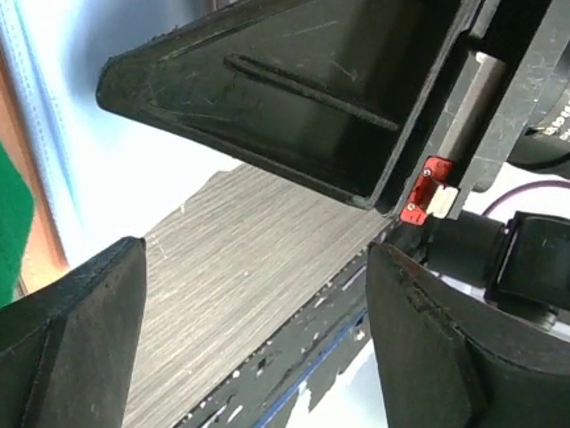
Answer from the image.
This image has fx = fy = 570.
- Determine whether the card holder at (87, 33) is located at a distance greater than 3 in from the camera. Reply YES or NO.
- YES
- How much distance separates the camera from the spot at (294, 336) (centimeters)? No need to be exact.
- The camera is 36 cm from the spot at (294, 336).
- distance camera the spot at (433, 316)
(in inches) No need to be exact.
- About 4 in from the camera.
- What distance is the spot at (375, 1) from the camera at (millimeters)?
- Close to 147 mm.
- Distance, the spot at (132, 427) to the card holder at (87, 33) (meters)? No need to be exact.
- 0.17 m
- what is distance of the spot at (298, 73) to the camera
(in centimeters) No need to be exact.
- Roughly 15 cm from the viewpoint.
